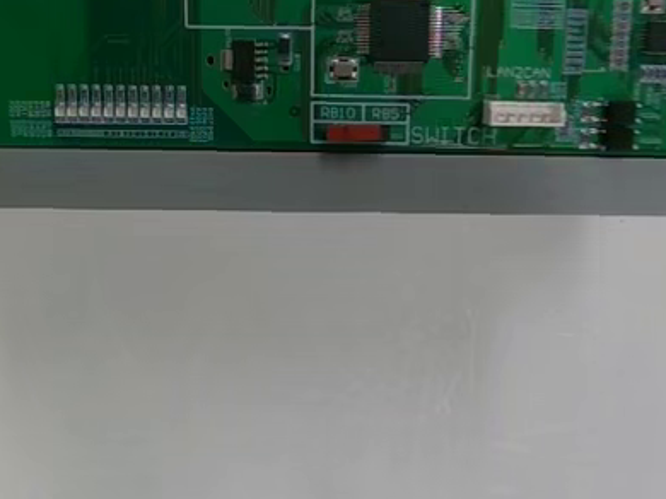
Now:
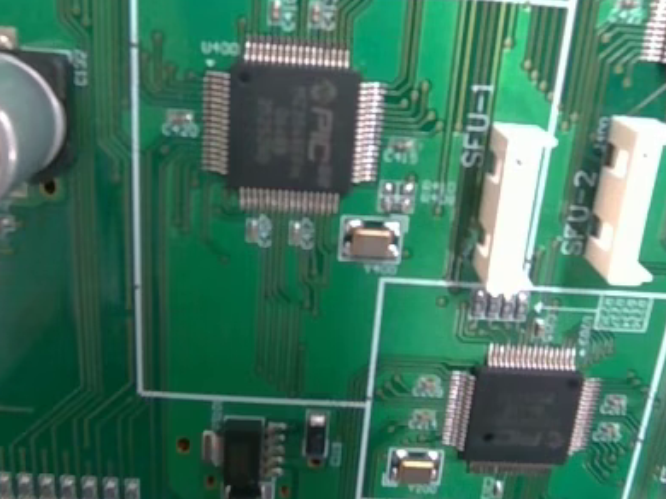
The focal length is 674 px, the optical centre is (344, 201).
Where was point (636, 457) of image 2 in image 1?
[470, 59]
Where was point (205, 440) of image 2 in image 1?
[222, 55]
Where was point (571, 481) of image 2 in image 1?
[435, 77]
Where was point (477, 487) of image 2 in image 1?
[380, 83]
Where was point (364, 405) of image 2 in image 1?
[310, 28]
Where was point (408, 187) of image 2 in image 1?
out of view
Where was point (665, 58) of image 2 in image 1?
out of view
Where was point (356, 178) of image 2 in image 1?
out of view
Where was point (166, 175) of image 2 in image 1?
out of view
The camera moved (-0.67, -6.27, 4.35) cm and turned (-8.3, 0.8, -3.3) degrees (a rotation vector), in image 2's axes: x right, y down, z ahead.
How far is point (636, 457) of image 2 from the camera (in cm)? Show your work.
Match in image 1: (470, 59)
Lens distortion: small
Corrected for the turn = (470, 59) rotated by (8.3, -0.8, 3.3) degrees = (476, -39)
Disparity in y = -39 - 457 = -496 px
Pixels from centre = -39 - 201 = -240 px
Depth = (focal length * move down - pixels from centre * move ahead) / disparity = (674 * (-6.27) - (-240) * 4.35) / (-496) = (-4225.98 - (-1044)) / (-496) = -3181.98 / (-496) = 6.4 cm
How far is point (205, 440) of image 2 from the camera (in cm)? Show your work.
Match in image 1: (222, 55)
Lens distortion: small
Corrected for the turn = (222, 55) rotated by (8.3, -0.8, 3.3) degrees = (219, -59)
Disparity in y = -59 - 440 = -499 px
Pixels from centre = -59 - 201 = -260 px
Depth = (focal length * move down - pixels from centre * move ahead) / disparity = (674 * (-6.27) - (-260) * 4.35) / (-499) = (-4225.98 - (-1131)) / (-499) = -3094.98 / (-499) = 6.2 cm
